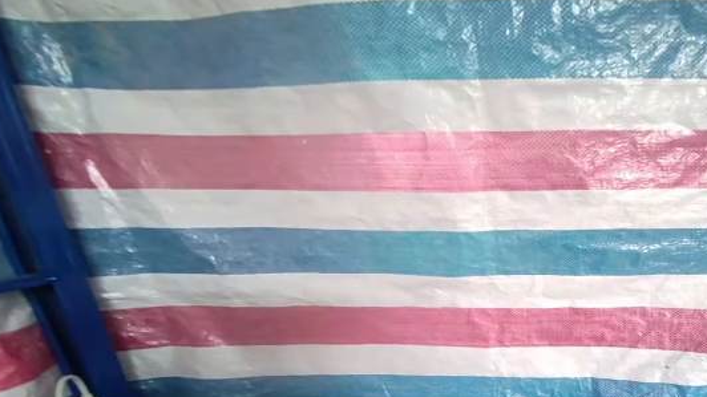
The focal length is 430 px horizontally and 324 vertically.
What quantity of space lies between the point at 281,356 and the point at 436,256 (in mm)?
290

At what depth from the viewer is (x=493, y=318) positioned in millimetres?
491

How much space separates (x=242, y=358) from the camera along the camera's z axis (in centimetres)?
62.6

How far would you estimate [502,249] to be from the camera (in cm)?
46.9

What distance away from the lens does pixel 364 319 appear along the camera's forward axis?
568 mm

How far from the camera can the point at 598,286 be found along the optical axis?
1.436 feet

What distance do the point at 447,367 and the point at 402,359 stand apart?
0.202 ft

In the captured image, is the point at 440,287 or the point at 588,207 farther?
the point at 440,287

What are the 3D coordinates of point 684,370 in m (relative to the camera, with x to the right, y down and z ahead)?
(0.371, 0.255, 0.371)

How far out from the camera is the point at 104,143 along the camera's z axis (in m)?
0.65

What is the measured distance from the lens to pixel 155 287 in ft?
2.19

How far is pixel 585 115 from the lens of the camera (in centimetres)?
40.9

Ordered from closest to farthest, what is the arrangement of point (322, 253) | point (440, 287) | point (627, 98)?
1. point (627, 98)
2. point (440, 287)
3. point (322, 253)

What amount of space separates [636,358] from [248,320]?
512 mm

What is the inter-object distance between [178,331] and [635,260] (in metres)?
0.61

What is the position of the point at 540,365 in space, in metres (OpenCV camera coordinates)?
(0.218, 0.274, 0.473)

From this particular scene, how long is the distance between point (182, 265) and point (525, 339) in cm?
43.8

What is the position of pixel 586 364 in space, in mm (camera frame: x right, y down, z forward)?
(276, 269, 449)

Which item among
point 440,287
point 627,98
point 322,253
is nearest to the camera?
point 627,98

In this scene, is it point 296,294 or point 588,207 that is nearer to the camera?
point 588,207

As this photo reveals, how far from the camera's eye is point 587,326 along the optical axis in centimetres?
44.8

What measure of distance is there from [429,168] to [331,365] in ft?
1.21
